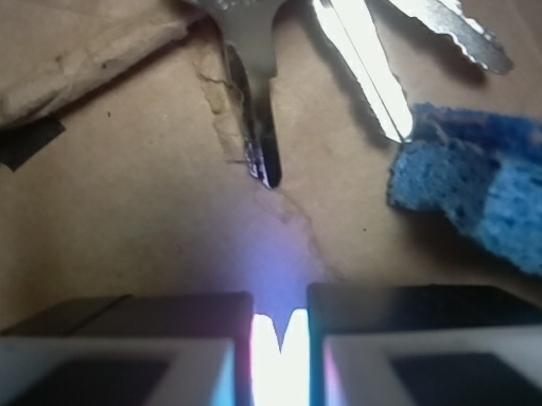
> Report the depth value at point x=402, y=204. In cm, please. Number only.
6.5
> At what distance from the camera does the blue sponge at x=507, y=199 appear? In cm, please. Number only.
4.2
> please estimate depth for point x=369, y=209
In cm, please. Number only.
6.8
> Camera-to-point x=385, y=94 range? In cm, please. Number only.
6.2
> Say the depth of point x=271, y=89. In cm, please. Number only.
6.4
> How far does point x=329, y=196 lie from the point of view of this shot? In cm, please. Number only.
6.7
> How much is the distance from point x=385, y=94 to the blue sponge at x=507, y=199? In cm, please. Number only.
2.9
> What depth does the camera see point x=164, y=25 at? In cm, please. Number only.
5.6
